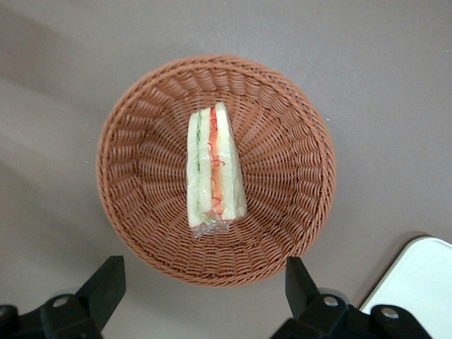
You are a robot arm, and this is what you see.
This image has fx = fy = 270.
Q1. When adding a border on one side to centre the cream tray at (417, 283), which side is left without a border, right or left?
A1. Left

Q2. To slide the round reddish-brown wicker basket at (296, 134) away from the centre of the photo, which side of it should I push, right or left?
A2. Left

Q3. If this photo were rotated 90 degrees clockwise, would the round reddish-brown wicker basket at (296, 134) end up nearer the top or bottom?
A3. Bottom

Q4. Is the cream tray at (417, 283) most distant from the left or right edge of the photo?
A4. Left

